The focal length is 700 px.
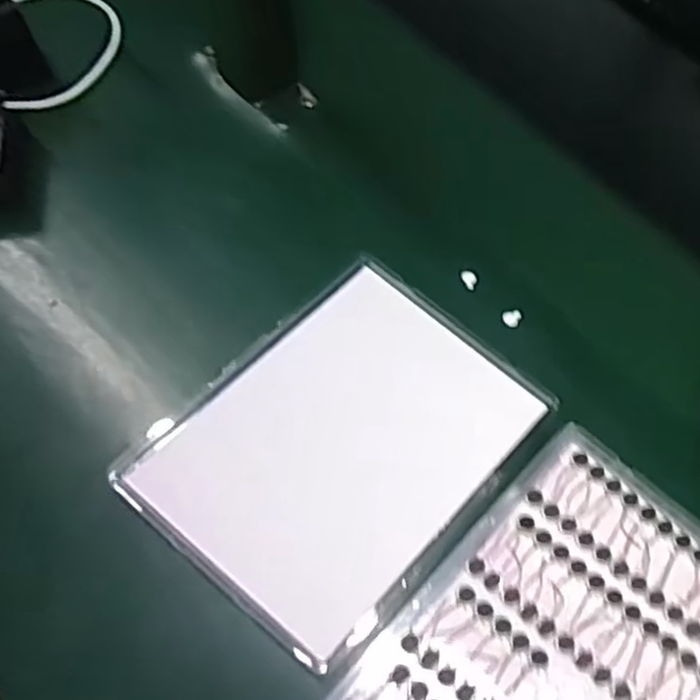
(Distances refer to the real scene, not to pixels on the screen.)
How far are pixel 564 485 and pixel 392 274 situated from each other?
187 millimetres

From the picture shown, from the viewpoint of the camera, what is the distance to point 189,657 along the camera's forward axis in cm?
37.3

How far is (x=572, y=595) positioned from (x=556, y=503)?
0.051 meters

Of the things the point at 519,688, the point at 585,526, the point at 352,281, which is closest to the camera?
the point at 519,688

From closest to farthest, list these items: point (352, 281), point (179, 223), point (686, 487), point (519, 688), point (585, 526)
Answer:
point (519, 688), point (585, 526), point (686, 487), point (352, 281), point (179, 223)

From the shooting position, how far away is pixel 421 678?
0.326 meters

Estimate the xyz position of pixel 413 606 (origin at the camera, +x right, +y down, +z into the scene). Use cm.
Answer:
(3.3, 13.1, 34.6)

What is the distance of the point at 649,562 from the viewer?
1.144ft

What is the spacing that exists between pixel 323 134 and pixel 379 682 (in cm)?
39.8

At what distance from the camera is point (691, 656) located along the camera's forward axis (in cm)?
32.3

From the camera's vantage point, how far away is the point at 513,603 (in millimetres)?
343

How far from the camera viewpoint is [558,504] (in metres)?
0.368

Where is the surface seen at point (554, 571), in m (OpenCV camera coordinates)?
(0.108, 0.117, 0.350)

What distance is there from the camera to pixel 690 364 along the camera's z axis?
0.445 meters

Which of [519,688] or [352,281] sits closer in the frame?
[519,688]

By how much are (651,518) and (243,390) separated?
25.4 cm

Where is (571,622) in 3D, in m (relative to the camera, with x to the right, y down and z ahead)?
(0.113, 0.140, 0.336)

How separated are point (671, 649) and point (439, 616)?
122 millimetres

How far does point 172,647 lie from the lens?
377 millimetres

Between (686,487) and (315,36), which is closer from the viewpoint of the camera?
(686,487)

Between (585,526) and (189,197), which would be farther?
(189,197)

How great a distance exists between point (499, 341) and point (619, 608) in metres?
0.191

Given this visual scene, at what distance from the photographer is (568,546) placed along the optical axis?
356mm
